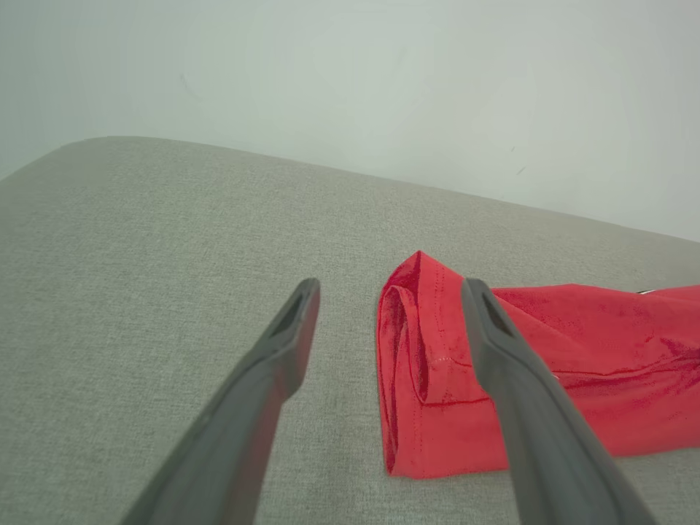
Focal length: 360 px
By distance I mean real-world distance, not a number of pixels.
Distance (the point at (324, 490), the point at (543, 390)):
5.8 inches
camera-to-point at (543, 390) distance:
2.5 inches
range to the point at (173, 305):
9.3 inches
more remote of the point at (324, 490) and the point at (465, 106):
The point at (465, 106)
